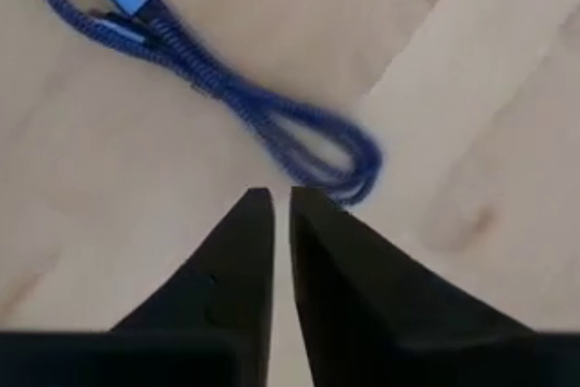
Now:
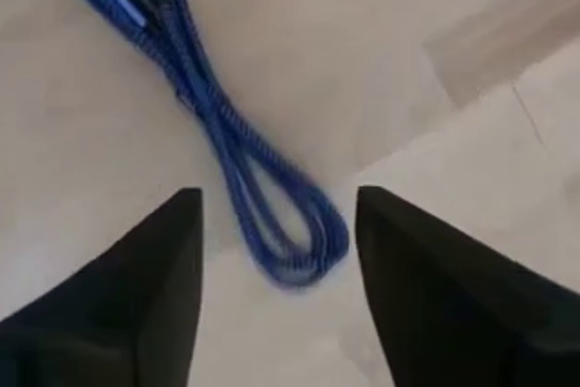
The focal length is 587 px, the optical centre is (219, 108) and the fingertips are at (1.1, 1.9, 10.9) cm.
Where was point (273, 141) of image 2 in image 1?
[286, 90]
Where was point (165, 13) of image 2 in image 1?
[157, 26]
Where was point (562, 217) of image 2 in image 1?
[566, 62]
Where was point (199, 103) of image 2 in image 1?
[211, 87]
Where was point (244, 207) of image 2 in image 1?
[282, 153]
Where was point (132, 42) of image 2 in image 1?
[141, 58]
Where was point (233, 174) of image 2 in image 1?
[262, 130]
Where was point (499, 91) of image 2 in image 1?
out of view
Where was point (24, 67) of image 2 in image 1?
[69, 111]
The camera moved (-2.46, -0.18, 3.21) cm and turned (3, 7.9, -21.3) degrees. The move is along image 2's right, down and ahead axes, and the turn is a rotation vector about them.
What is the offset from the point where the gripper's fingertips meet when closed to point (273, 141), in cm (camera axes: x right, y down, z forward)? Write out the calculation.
Match in image 1: (286, 90)
Lens distortion: small
Corrected for the turn = (286, 90) rotated by (-3, -7.9, 21.3) degrees = (203, 131)
Parallax in x = 203 - 273 = -70 px
Pixels from centre = 203 - 219 = -16 px
Depth = (focal length * move right - pixels from centre * move ahead) / parallax = (587 * (-2.46) - (-16) * 3.21) / (-70) = (-1444.02 - (-51.36)) / (-70) = -1392.66 / (-70) = 19.9 cm
Right of the camera = (x - centre x) * depth / focal length = (273 - 219) * 19.9 / 587 = 1.8 cm
Down from the camera = (y - centre y) * depth / focal length = (141 - 108) * 19.9 / 587 = 1.1 cm
Offset = (right, down, depth) - fingertips = (1.8, 1.1, 19.9) - (1.1, 1.9, 10.9) = (0.7, -0.8, 9.0) cm
Would the fingertips close on that exact spot? no
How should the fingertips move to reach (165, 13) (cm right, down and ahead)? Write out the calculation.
Match in image 1: (157, 26)
Lens distortion: small
Corrected for the turn = (157, 26) rotated by (-3, -7.9, 21.3) degrees = (105, 23)
Parallax in x = 105 - 165 = -60 px
Pixels from centre = 105 - 219 = -114 px
Depth = (focal length * move right - pixels from centre * move ahead) / parallax = (587 * (-2.46) - (-114) * 3.21) / (-60) = (-1444.02 - (-365.94)) / (-60) = -1078.08 / (-60) = 18.0 cm
Right of the camera = (x - centre x) * depth / focal length = (165 - 219) * 18.0 / 587 = -1.7 cm
Down from the camera = (y - centre y) * depth / focal length = (13 - 108) * 18.0 / 587 = -2.9 cm
Offset = (right, down, depth) - fingertips = (-1.7, -2.9, 18.0) - (1.1, 1.9, 10.9) = (-2.8, -4.8, 7.1) cm
Would the fingertips close on that exact spot? no
